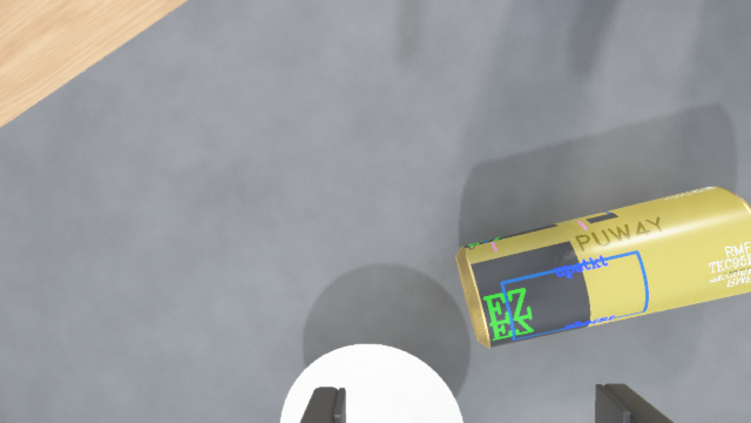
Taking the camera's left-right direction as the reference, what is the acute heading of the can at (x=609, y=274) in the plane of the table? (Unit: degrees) 14 degrees
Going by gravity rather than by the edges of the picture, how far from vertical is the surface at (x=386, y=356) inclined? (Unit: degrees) 40 degrees
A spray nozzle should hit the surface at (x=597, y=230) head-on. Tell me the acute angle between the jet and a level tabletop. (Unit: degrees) 39 degrees
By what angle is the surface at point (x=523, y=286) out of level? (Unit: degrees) 10 degrees
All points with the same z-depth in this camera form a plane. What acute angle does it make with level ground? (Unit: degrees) 6 degrees
